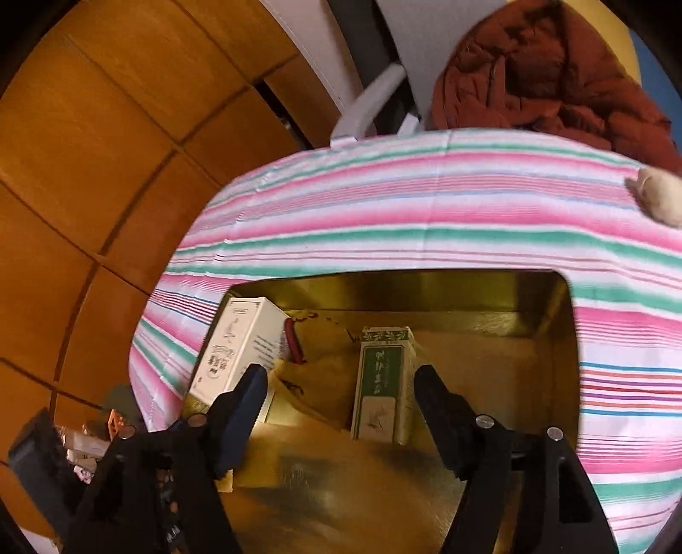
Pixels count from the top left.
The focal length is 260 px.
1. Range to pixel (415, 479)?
0.131 meters.
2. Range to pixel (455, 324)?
0.166 meters.
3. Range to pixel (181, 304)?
0.379 meters.
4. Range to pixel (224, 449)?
0.071 meters.
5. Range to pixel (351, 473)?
0.151 meters.
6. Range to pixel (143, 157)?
0.472 meters.
